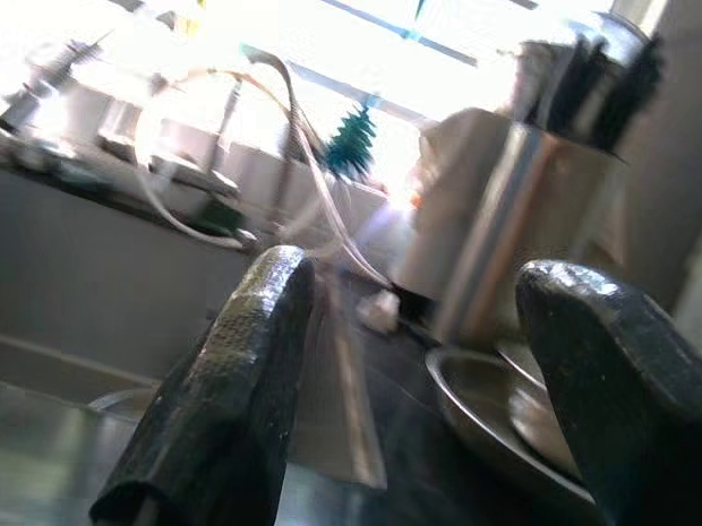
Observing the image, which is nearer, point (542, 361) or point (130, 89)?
point (542, 361)

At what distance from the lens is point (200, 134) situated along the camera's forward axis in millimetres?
601

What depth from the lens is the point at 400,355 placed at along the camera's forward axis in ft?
1.29

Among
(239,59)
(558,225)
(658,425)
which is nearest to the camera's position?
(658,425)

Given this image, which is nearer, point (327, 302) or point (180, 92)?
point (327, 302)

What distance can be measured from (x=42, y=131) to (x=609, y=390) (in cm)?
70.8

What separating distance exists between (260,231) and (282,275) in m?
0.57

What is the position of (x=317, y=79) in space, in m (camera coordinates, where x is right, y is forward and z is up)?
(-0.055, 0.749, 0.305)

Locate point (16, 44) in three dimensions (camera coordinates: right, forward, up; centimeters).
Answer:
(-42.5, 56.9, 27.8)

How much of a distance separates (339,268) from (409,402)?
31.0 centimetres

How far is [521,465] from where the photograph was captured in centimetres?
23.7

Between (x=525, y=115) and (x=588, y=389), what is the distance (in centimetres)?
47.4

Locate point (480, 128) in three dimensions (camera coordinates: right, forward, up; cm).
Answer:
(15.2, 52.5, 15.7)

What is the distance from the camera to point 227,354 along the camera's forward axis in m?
0.06

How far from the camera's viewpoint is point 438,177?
0.53m

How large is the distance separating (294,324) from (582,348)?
4.8 cm

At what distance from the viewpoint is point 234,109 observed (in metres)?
0.61

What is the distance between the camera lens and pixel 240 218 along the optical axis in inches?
24.87

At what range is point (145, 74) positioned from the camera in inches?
23.80

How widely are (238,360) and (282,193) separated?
1.937 feet

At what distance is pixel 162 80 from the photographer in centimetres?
58.6

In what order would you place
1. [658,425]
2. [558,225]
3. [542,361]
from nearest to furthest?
[658,425] → [542,361] → [558,225]

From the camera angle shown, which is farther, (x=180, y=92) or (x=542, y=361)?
(x=180, y=92)
